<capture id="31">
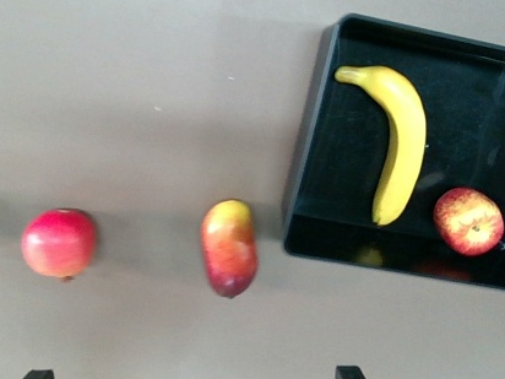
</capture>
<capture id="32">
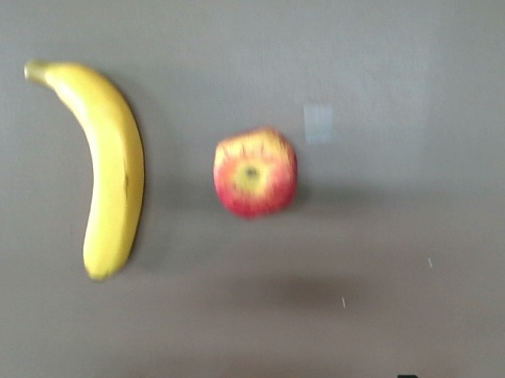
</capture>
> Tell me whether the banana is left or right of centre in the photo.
left
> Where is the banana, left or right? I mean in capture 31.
right
